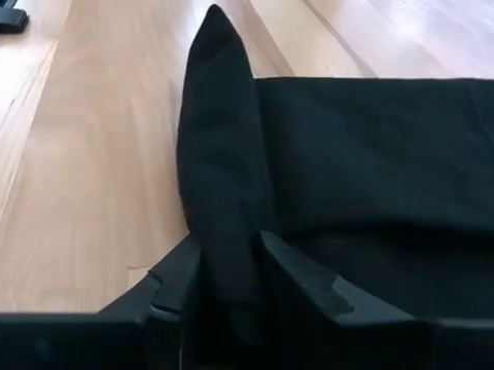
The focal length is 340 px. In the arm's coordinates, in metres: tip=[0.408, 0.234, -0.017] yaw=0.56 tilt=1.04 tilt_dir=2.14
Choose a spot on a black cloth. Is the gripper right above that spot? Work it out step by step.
Black cloth: pixel (372, 168)
Where the gripper would land: (232, 243)
Gap right in the image ≈ 0.054 m
Gap up in the image ≈ 0.030 m
Image right, in the arm's axes = (cos(yaw), sin(yaw)) = (cos(0.56), sin(0.56)) = (0.847, 0.531)
Image up, in the arm's axes = (-sin(yaw), cos(yaw)) = (-0.531, 0.847)
Move = gap right * image right + gap up * image up = 0.054 * (0.847, 0.531) + 0.030 * (-0.531, 0.847) = (0.030, 0.054) m
New position = tip + move = (0.408, 0.234) + (0.030, 0.054) = (0.438, 0.288) m
Distance to move = sqrt(0.030^2 + 0.054^2) = 0.062 m
Lined up (within 0.02 m)? 0.062 >= 0.02, so no
